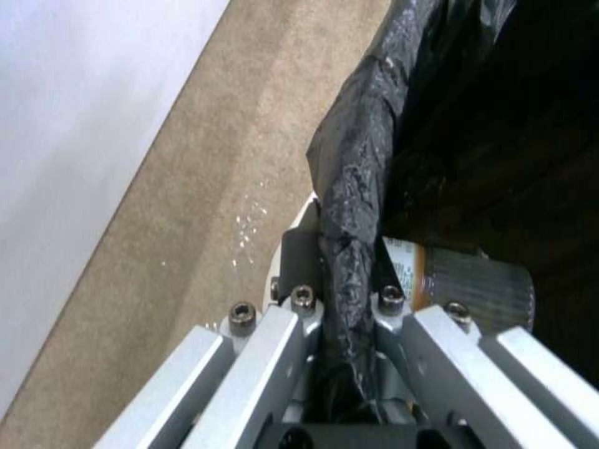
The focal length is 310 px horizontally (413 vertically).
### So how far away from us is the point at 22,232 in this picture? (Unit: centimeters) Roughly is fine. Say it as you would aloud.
Thirty-one centimetres.

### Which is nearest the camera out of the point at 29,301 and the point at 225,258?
The point at 29,301.

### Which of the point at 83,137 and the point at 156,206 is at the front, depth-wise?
The point at 83,137.

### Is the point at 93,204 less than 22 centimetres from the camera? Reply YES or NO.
NO.

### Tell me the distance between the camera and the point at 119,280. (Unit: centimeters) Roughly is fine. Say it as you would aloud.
Forty-five centimetres.

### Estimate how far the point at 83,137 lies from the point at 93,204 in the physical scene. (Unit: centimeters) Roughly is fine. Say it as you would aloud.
Nine centimetres.

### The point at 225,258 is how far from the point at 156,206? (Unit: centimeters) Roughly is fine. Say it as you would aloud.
Thirteen centimetres.

